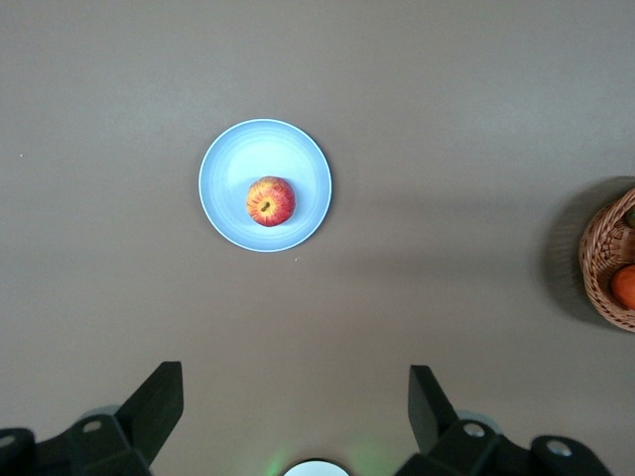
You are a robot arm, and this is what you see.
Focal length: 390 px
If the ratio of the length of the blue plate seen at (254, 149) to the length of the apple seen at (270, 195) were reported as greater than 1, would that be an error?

No

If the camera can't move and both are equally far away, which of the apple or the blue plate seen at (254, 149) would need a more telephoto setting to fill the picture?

The apple

